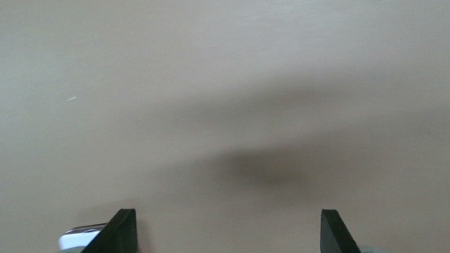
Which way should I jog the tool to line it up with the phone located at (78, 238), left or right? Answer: Left.
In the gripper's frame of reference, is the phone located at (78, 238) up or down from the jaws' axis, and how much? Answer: Down by 9.8 cm.
